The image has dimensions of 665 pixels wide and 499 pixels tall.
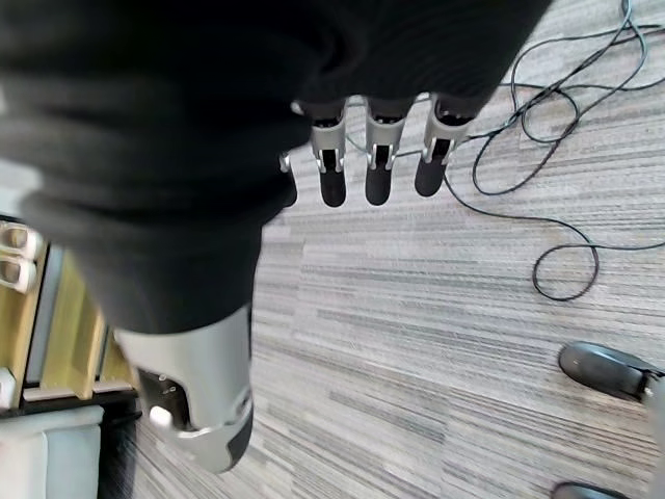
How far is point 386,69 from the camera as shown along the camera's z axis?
65mm

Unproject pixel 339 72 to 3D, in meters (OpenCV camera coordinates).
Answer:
(0.004, -0.038, 0.064)

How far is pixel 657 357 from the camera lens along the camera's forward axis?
0.463 meters

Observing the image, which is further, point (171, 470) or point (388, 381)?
point (171, 470)

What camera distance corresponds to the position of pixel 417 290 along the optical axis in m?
0.701

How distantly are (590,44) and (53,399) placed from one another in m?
1.567

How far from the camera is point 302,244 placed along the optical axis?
3.062 feet

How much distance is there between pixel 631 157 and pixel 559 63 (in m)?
0.216

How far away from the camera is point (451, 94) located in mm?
77

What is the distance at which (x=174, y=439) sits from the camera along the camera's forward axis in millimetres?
78

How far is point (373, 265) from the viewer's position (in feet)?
2.552

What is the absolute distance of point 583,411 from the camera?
0.507 m

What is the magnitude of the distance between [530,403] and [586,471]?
11.3cm

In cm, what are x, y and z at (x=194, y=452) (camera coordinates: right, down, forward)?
(-3.3, 5.0, 8.8)

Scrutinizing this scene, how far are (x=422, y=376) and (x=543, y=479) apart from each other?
240mm

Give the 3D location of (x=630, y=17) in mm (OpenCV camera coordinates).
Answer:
(524, -414, 525)

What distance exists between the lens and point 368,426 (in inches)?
28.56

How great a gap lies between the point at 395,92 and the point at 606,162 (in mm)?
656

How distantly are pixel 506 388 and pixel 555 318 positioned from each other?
0.477 feet

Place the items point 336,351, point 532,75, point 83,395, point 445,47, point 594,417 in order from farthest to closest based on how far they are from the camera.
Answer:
point 83,395
point 336,351
point 532,75
point 594,417
point 445,47

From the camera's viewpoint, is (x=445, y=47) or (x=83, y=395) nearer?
(x=445, y=47)

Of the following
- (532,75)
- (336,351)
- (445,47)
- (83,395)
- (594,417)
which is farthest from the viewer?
(83,395)

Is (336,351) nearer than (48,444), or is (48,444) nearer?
(336,351)
